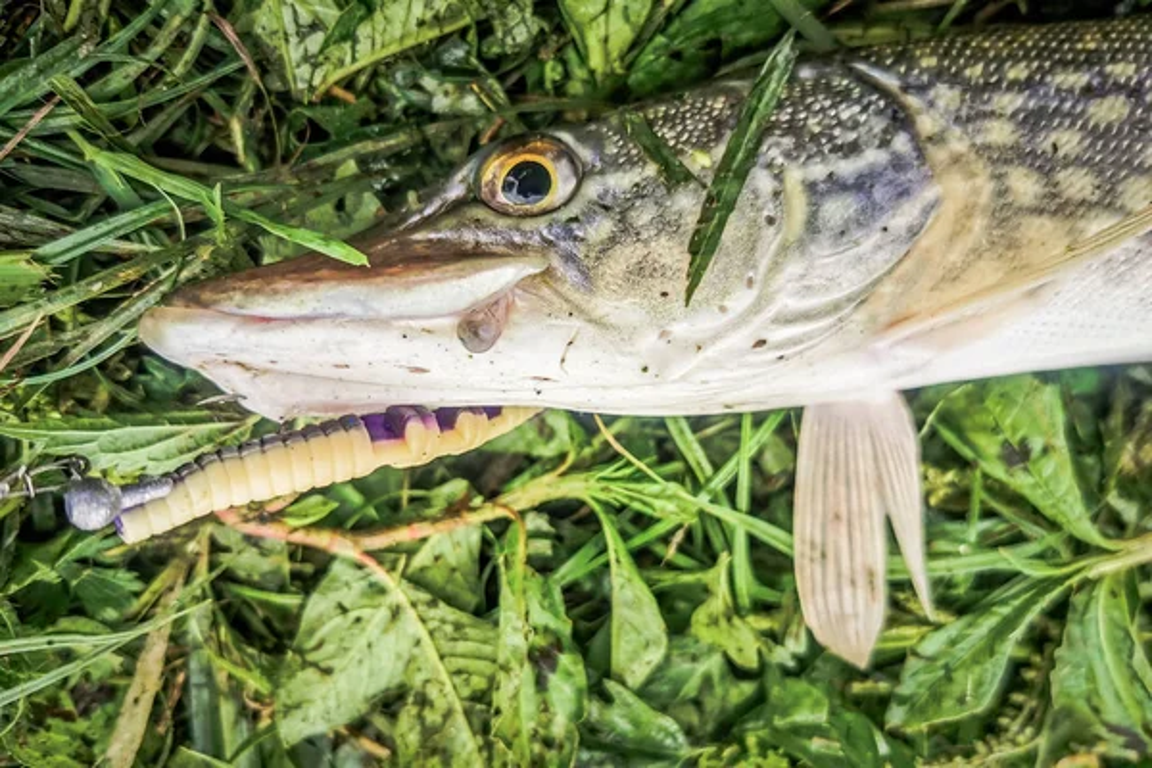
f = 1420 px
what is distance of the spot at pixel x=507, y=315 to the camera
[a] 35 millimetres
[b] 112 millimetres
[c] 62 millimetres
[d] 202 millimetres
[d] 202 millimetres
distance camera the spot at pixel x=1039, y=317
[a] 220 millimetres
[b] 133 millimetres
[a] 220 millimetres
How far back from the lens is the white ribbed worm lure at x=283, y=467?
[a] 229 millimetres
[b] 79 millimetres
[c] 113 millimetres
[d] 160 millimetres
[a] 229 millimetres
How far are the green leaf at x=216, y=202 and the white ribbed worm lure at x=283, y=467 from each other?
[a] 30 millimetres
[b] 20 millimetres
[c] 43 millimetres
[c] 43 millimetres
Estimate depth: the green leaf at x=216, y=202.
[a] 220 millimetres
[b] 30 millimetres
[c] 58 millimetres
[d] 113 millimetres
[a] 220 millimetres
Need to know if the spot at pixel x=392, y=96 is further from the camera than the spot at pixel x=847, y=125.
[a] Yes
[b] No
[a] Yes
